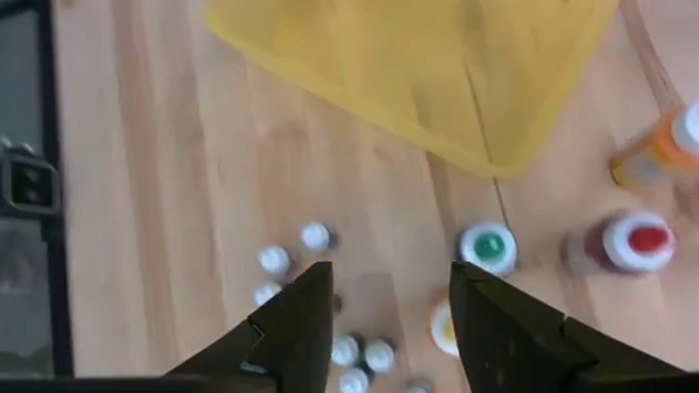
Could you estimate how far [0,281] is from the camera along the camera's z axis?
889mm

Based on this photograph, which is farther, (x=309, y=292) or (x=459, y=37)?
(x=459, y=37)

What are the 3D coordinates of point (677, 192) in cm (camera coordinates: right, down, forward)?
(22.4, -0.3, 29.7)

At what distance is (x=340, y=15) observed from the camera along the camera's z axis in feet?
1.234

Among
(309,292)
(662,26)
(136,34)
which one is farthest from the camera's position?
(136,34)

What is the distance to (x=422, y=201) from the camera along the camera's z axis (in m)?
0.333

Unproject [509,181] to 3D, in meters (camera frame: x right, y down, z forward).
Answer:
(0.116, -0.011, 0.323)

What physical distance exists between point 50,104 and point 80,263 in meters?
0.156

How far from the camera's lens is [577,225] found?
1.007 feet

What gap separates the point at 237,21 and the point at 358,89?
0.355 feet

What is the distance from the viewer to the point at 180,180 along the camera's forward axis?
1.243 feet

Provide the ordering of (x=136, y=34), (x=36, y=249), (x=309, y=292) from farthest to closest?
(x=136, y=34)
(x=36, y=249)
(x=309, y=292)

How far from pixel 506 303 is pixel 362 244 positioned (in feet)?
0.836

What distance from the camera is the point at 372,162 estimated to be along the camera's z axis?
0.347 meters

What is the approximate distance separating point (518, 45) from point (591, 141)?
9.1 cm

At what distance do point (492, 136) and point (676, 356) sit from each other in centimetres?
18.9

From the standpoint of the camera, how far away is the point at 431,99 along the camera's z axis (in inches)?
13.63

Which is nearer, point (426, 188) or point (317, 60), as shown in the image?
point (426, 188)

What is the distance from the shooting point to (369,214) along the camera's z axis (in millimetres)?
340

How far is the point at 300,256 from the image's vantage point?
13.56 inches

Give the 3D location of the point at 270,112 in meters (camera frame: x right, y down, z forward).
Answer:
(-0.065, -0.069, 0.373)

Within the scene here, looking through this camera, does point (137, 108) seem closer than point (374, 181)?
No

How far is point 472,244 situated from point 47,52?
44.1 cm
